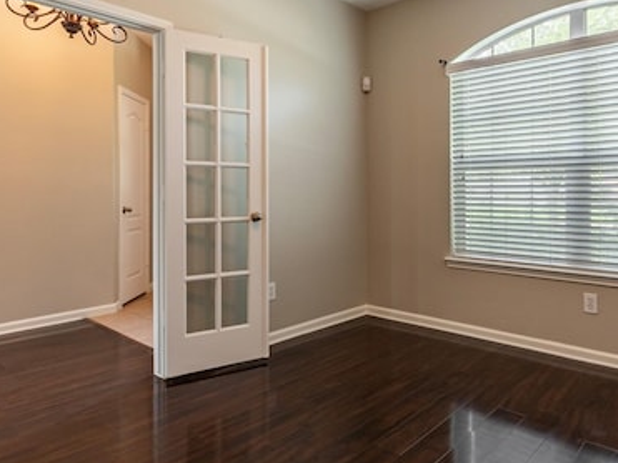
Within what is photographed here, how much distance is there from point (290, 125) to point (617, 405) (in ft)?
9.04

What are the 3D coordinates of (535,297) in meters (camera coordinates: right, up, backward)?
(1.62, -0.46, -3.27)

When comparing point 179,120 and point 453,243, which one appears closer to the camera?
point 179,120

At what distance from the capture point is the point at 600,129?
2.88 m

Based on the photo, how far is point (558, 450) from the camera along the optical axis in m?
2.06

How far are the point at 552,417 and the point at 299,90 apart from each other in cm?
276

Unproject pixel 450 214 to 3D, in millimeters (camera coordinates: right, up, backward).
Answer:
(1152, 148, -3695)

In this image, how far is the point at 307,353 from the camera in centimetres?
334

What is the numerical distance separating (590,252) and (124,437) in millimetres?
2923

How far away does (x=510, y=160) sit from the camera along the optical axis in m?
3.34

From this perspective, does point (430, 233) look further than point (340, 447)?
Yes

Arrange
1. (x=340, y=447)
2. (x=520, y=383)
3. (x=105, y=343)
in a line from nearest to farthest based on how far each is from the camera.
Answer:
(x=340, y=447), (x=520, y=383), (x=105, y=343)

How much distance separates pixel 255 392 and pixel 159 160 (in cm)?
148

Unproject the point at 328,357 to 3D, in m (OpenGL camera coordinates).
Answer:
(0.15, -0.85, -3.26)

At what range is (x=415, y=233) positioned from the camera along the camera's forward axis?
3.95 m

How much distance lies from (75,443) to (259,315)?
1.27 m

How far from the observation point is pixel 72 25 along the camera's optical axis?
3.62 m

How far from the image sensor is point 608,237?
9.58 ft

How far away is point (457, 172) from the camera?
366cm

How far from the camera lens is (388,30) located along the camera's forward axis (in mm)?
3964

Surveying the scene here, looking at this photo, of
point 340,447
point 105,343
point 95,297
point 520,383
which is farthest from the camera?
point 95,297

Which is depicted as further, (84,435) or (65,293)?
(65,293)

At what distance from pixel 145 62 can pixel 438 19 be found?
3.18 meters
